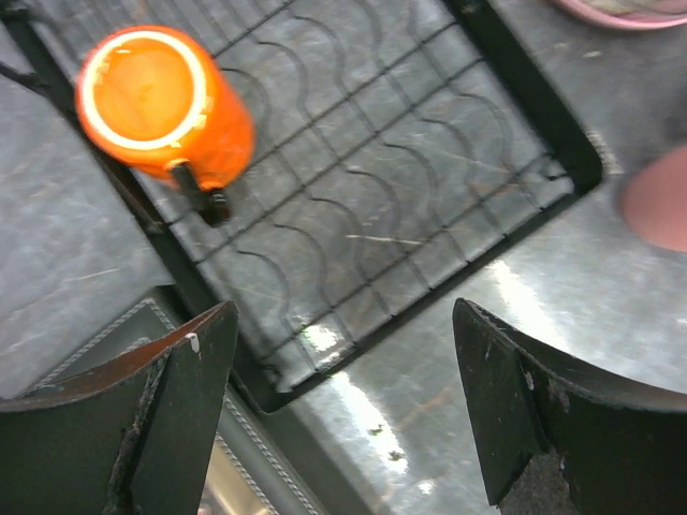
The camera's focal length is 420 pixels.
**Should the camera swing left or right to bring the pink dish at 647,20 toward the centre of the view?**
Right.

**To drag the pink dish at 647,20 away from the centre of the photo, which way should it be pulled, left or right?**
Right.

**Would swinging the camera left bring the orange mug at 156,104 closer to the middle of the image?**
Yes.

